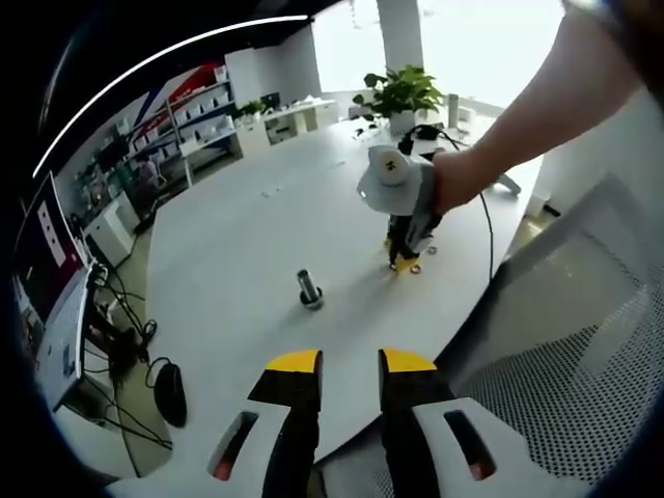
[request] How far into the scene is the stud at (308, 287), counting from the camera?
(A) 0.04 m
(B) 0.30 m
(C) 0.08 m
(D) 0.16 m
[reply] (B)
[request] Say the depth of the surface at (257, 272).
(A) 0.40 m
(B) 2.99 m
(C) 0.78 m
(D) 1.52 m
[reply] (A)
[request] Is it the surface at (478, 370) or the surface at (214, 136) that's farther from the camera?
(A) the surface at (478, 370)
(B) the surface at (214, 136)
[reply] (B)
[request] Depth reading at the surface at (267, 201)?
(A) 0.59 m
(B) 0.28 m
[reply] (A)
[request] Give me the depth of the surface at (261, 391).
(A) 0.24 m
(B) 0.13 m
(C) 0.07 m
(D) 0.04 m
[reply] (C)
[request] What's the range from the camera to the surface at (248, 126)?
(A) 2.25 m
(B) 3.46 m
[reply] (A)
